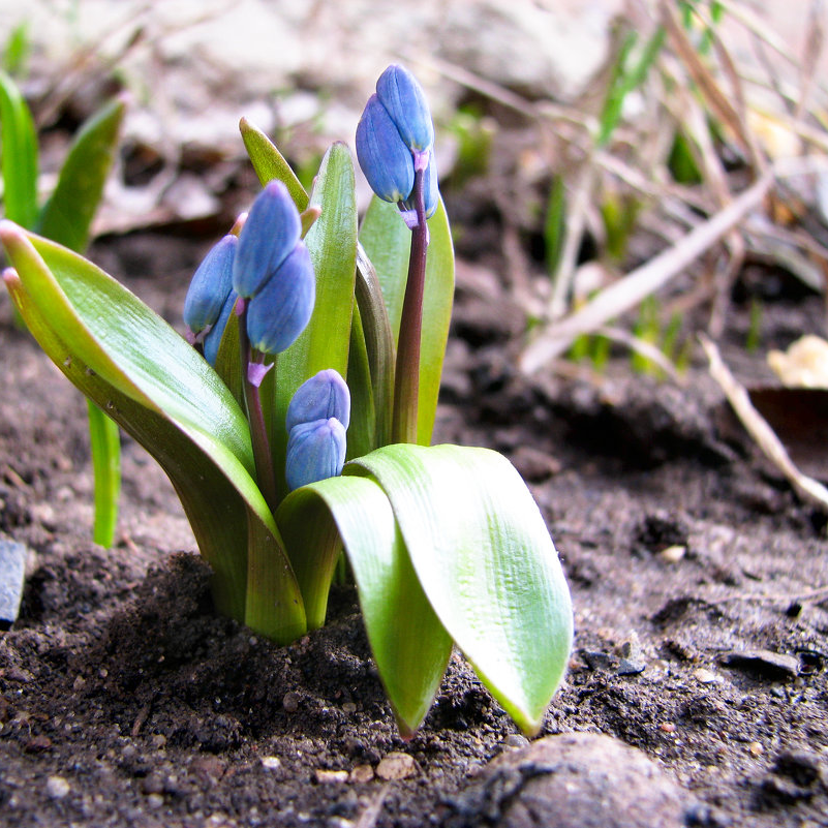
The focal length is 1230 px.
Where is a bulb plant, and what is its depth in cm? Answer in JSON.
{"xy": [325, 419], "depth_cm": 15.9}
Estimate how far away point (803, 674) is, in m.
0.17
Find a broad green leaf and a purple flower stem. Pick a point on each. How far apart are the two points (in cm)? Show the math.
Broad green leaf: pixel (162, 421), depth ≈ 15.5 cm
Purple flower stem: pixel (411, 318), depth ≈ 16.8 cm
Gap across the image ≈ 3.5 cm
Depth gap = 16.8 - 15.5 = 1.3 cm
Distance = sqrt(gap across the image^2 + depth gap^2) = sqrt(3.5^2 + 1.3^2) = 3.7 cm
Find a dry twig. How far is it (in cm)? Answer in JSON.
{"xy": [779, 452], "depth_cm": 22.6}
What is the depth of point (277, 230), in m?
0.14
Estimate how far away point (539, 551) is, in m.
0.15
